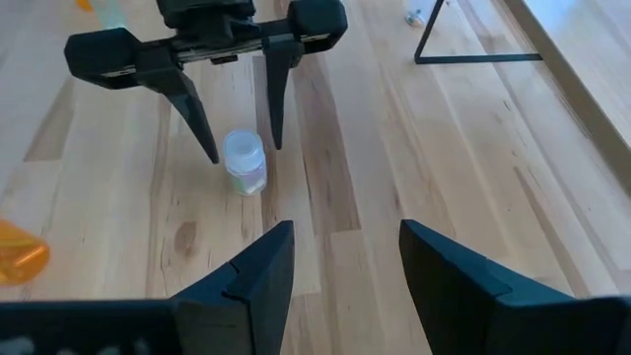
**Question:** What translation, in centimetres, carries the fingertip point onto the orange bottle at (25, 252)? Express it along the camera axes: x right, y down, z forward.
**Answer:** [-23.3, 3.8, 12.9]

